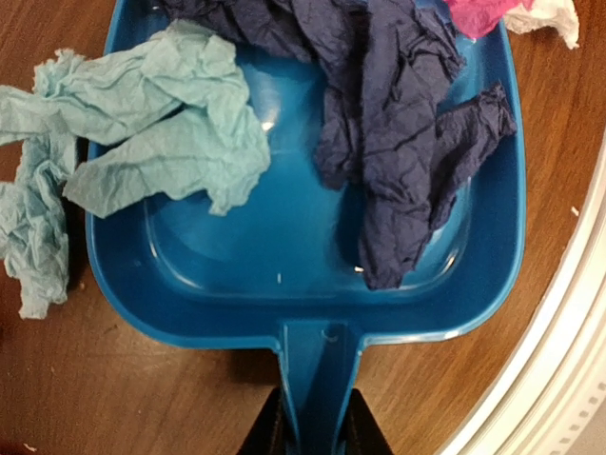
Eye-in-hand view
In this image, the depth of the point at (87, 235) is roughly 2.5 inches.
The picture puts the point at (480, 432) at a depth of 4.6 inches.
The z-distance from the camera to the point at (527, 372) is 4.5 inches.
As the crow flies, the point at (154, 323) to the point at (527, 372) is 6.1 inches.
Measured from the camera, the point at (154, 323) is 2.7 inches away.
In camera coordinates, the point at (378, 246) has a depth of 3.1 inches.
